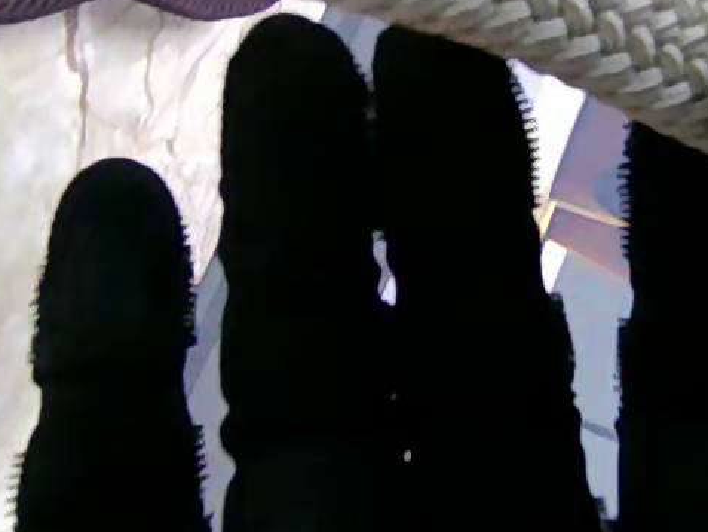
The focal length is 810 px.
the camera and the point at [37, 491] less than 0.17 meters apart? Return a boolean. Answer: True
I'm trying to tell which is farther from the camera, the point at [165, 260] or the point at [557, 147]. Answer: The point at [557, 147]
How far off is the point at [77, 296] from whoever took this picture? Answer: Approximately 0.102 meters
